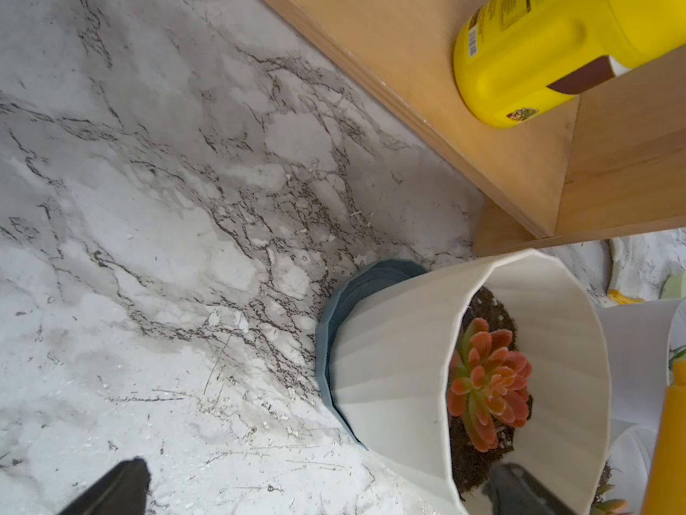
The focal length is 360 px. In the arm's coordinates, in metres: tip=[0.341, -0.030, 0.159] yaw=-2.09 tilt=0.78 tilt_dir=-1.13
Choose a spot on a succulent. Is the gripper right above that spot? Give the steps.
Succulent: pixel (490, 372)
Going straight down, the gripper lands at: (198, 395)
Offset right in the image ≈ 0.122 m
Offset up in the image ≈ 0.016 m
Image right, in the arm's axes = (cos(yaw), sin(yaw)) = (cos(-2.09), sin(-2.09)) = (-0.496, -0.868)
Image up, in the arm's axes = (-sin(yaw), cos(yaw)) = (0.868, -0.496)
Move = offset right × image right + offset up × image up = 0.122 × (-0.496, -0.868) + 0.016 × (0.868, -0.496) = (-0.047, -0.114) m
New position = tip + move = (0.341, -0.030) + (-0.047, -0.114) = (0.294, -0.144) m
Distance to move = √((-0.047)² + (-0.114)²) = 0.123 m
Lined up (within 0.02 m)? 0.123 ≥ 0.02, so no
